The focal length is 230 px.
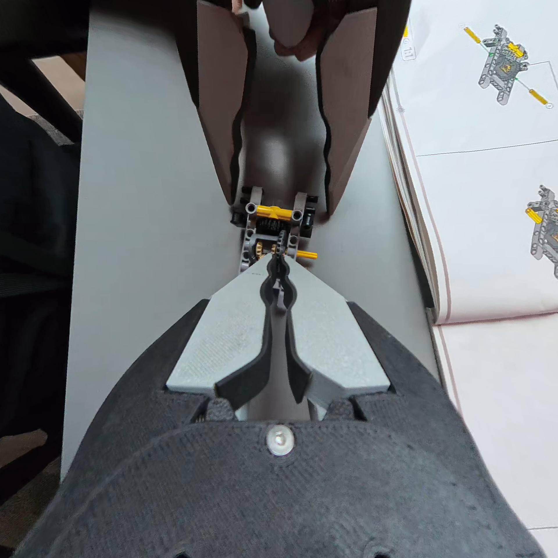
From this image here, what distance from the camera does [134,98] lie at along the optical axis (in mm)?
206

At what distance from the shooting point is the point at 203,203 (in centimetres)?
19.1

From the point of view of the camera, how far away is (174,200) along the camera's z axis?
0.634ft

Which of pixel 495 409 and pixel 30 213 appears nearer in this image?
pixel 495 409

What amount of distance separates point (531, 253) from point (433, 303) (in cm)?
6.6

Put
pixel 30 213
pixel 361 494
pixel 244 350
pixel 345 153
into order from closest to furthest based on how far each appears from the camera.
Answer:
pixel 361 494 < pixel 244 350 < pixel 345 153 < pixel 30 213

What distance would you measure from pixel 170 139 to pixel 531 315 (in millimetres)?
301

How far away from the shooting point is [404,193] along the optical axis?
173mm

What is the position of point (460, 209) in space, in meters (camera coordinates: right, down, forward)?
(0.123, -0.047, 0.159)

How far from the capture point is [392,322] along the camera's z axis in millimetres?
168

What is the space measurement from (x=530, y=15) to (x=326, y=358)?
0.31 m

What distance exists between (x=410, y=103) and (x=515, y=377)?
206 mm

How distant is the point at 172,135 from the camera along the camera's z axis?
0.20 m

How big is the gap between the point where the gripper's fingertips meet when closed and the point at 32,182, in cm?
21.8

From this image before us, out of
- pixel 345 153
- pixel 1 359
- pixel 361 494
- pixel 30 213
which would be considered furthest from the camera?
pixel 30 213

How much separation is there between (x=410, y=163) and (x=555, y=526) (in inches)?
9.67

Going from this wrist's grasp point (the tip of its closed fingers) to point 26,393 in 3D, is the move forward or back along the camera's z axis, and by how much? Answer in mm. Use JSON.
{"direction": "forward", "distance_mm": 34}

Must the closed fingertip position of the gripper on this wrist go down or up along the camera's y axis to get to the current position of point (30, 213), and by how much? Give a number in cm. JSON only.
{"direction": "up", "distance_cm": 3.8}

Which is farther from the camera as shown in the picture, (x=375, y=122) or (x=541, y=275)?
(x=375, y=122)

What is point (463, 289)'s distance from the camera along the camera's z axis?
150mm

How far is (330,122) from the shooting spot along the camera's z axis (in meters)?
0.13

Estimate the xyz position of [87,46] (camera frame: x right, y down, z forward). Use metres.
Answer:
(-0.195, -0.237, 0.238)

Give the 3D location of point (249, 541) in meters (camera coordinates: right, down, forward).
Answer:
(-0.005, 0.042, 0.038)

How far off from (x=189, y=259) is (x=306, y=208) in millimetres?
99

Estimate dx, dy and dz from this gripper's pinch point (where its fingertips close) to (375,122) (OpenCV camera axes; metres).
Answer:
(0.077, -0.110, 0.032)

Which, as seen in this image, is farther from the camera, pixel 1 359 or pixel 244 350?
pixel 1 359

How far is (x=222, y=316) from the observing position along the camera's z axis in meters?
0.09
